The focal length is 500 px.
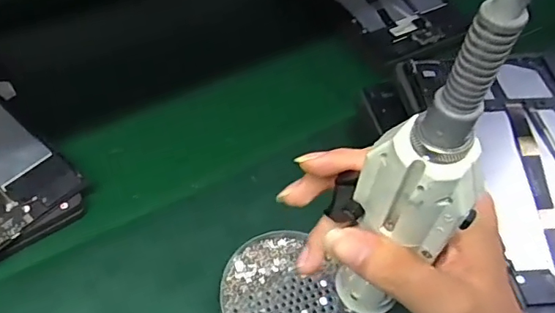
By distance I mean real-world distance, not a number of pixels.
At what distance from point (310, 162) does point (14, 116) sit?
34.1cm

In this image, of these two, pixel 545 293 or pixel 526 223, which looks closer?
pixel 545 293

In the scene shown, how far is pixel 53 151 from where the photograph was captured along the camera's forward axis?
0.434 metres

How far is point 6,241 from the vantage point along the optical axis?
0.382m

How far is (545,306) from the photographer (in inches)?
13.26

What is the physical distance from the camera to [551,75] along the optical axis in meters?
0.471

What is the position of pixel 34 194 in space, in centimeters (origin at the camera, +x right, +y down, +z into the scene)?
(-21.0, 3.3, 40.9)

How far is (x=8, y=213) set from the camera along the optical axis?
39.5 cm

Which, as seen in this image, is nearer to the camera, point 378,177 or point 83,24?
point 378,177

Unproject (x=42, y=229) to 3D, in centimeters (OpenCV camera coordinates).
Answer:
(-19.8, 6.2, 40.1)

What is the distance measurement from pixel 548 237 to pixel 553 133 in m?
0.100

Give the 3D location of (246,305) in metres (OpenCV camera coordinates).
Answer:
(-0.026, 0.118, 0.397)

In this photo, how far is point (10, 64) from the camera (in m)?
0.855

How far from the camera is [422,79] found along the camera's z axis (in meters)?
0.448

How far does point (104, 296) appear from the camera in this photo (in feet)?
1.285

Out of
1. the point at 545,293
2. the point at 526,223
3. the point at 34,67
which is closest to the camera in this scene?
the point at 545,293

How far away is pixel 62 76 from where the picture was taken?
890mm

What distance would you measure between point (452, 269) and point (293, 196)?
0.266 ft

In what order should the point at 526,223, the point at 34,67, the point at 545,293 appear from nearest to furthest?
the point at 545,293
the point at 526,223
the point at 34,67

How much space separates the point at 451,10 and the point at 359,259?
1.726 ft

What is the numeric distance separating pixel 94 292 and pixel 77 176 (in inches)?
4.05

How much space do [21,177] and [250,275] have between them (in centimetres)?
21.5
